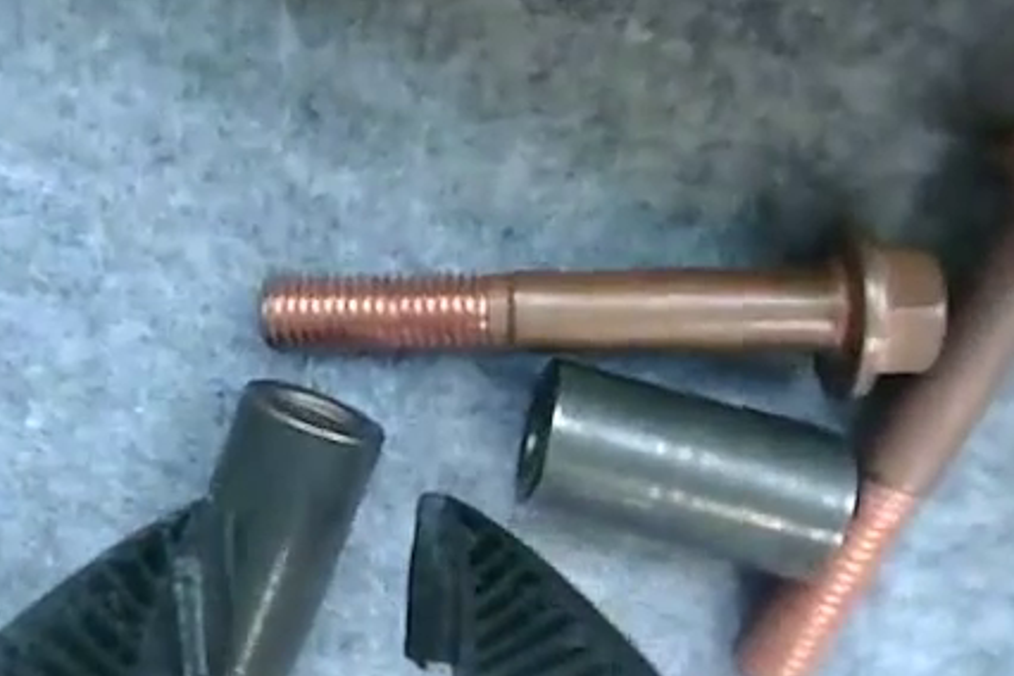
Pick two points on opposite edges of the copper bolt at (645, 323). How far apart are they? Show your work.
Actual span ≈ 7.6 cm
Opposite edges: (271, 343), (946, 308)
Apparent span = √((946 − 271)² + (343 − 308)²) = 676 px
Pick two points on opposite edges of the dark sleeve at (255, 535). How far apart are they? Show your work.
Actual span ≈ 1.6 cm
Opposite edges: (205, 516), (334, 566)
Apparent span = √((334 − 205)² + (566 − 516)²) = 138 px
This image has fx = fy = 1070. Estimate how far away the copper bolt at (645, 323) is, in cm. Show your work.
Depth = focal length × actual span / apparent span = 1070 × 7.6 / 676 = 12.0 cm
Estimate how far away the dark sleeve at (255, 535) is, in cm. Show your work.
Depth = focal length × actual span / apparent span = 1070 × 1.6 / 138 = 12.4 cm
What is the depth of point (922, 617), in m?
0.14
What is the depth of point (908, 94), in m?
0.13
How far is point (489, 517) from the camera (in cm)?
13.0
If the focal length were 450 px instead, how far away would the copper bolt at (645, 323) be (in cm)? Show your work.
Depth = focal length × actual span / apparent span = 450 × 7.6 / 676 = 5.1 cm
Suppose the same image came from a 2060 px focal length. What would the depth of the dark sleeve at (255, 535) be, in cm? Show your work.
Depth = focal length × actual span / apparent span = 2060 × 1.6 / 138 = 23.9 cm
